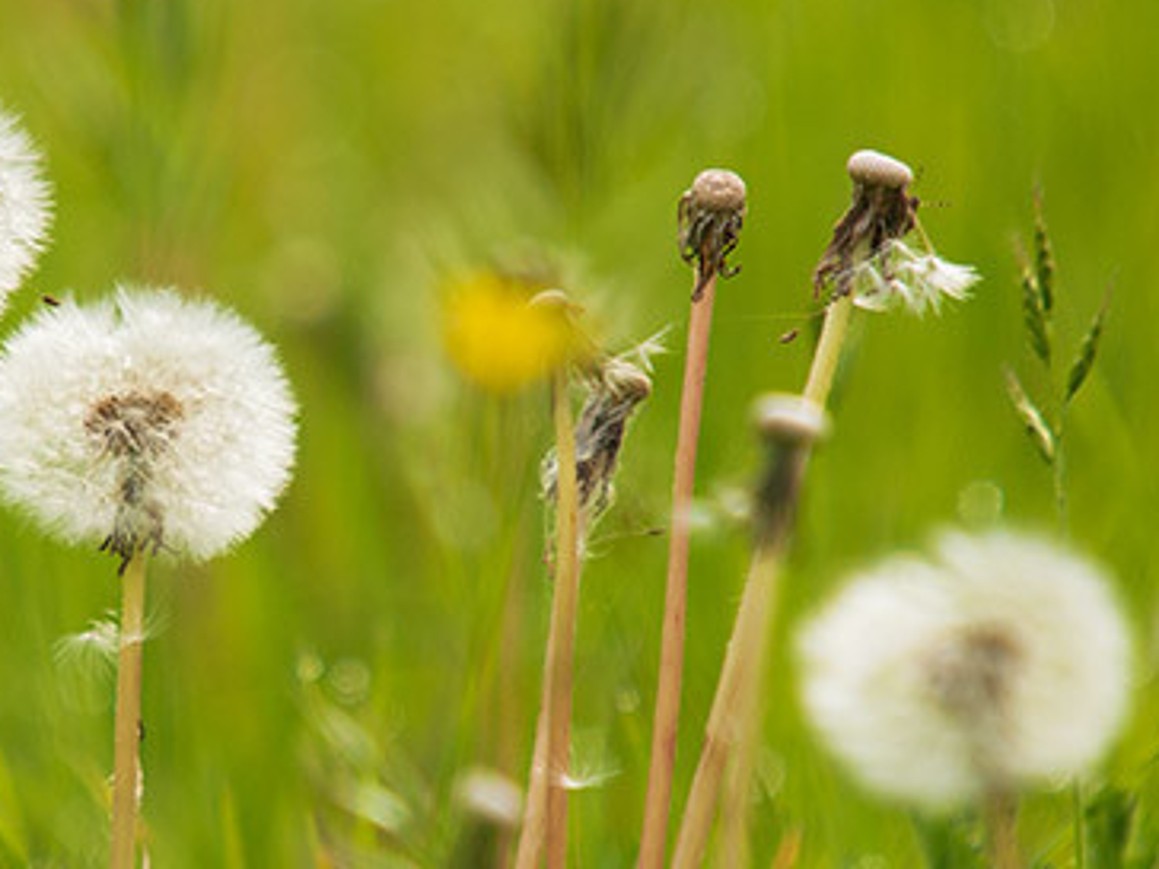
the yellow flower at 504,332 measured width (cm): 3
